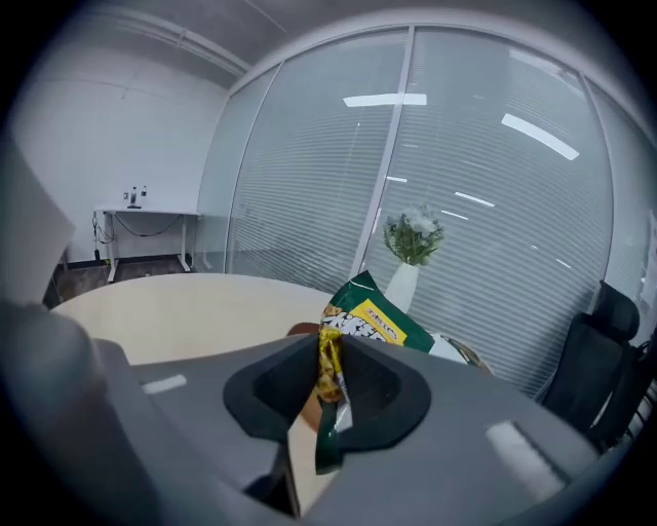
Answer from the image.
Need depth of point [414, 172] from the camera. 48.0 centimeters
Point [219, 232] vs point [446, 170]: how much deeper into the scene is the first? 77.1 centimeters
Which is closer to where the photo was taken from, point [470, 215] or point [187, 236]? Point [470, 215]
